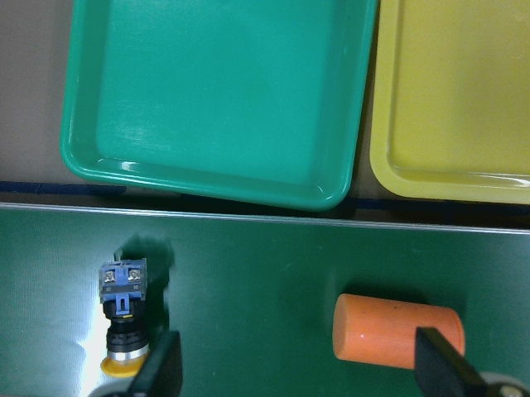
Prompt: Give the lateral move that would center the gripper on the orange cylinder.
Response: Lining my fingers up with the orange cylinder takes a sideways move of 2.4 inches right.

Prompt: Up or down from the gripper's aim in the wrist cam: how far to the green tray at pixel (225, 99)?
Response: In the gripper frame, the vertical correction needed to align with the green tray at pixel (225, 99) is 4.9 inches up.

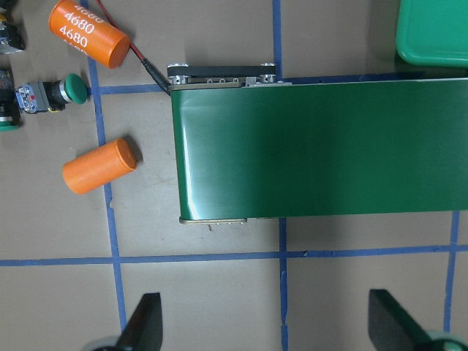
Prompt: Give the lateral move that would center the gripper on the green button at pixel (75, 88).
Response: Lining my fingers up with the green button at pixel (75, 88) takes a sideways move of 8.4 inches left.

Prompt: Up or down from the gripper's aim in the wrist cam: how far to the green button at pixel (75, 88)?
Response: In the gripper frame, the vertical correction needed to align with the green button at pixel (75, 88) is 5.4 inches up.

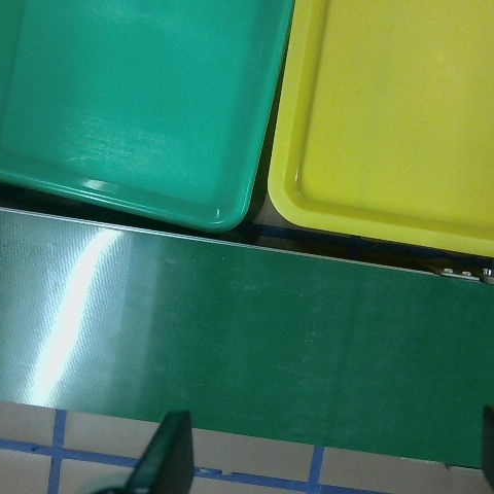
Prompt: Give the lateral move that would center the gripper on the green tray at pixel (126, 105).
Response: Lining my fingers up with the green tray at pixel (126, 105) takes a sideways move of 6.5 inches left.

Prompt: Up or down from the gripper's aim in the wrist cam: how far to the green tray at pixel (126, 105)?
Response: In the gripper frame, the vertical correction needed to align with the green tray at pixel (126, 105) is 6.0 inches up.

